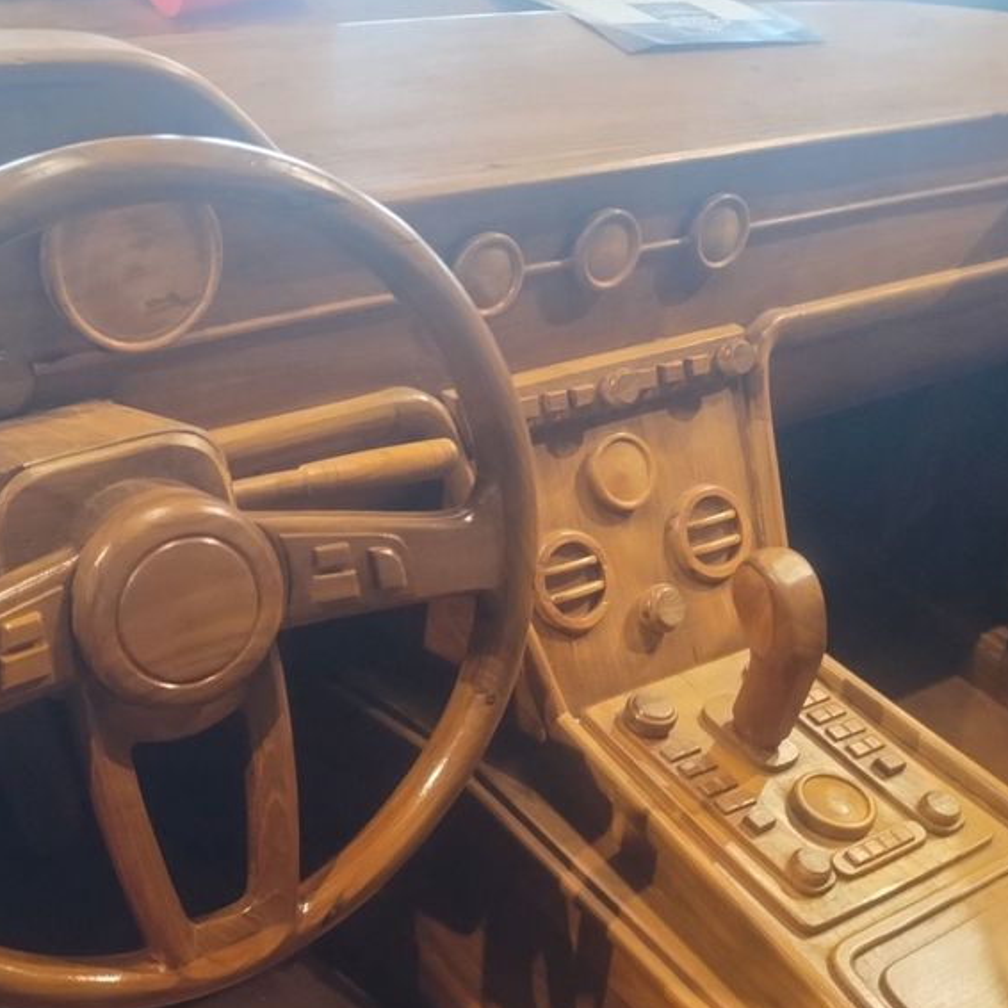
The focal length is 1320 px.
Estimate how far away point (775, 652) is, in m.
0.911
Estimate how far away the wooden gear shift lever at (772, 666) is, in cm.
93.4
